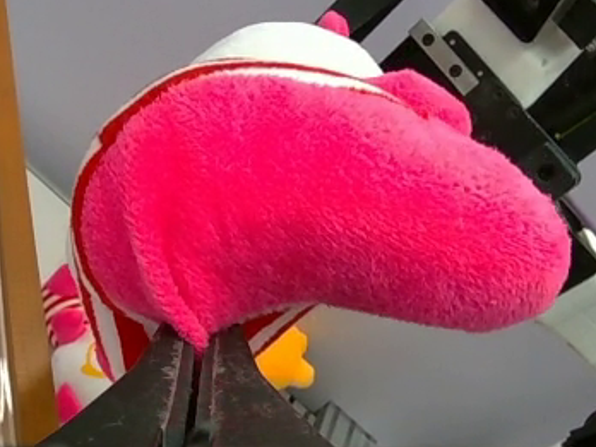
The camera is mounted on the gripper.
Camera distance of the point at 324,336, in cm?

91.1 cm

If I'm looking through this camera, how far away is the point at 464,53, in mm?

325 mm

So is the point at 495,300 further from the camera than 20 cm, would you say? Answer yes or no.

no

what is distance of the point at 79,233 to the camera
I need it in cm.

12.6 cm

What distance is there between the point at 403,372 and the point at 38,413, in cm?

66.6 cm

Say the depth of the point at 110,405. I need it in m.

0.089 m

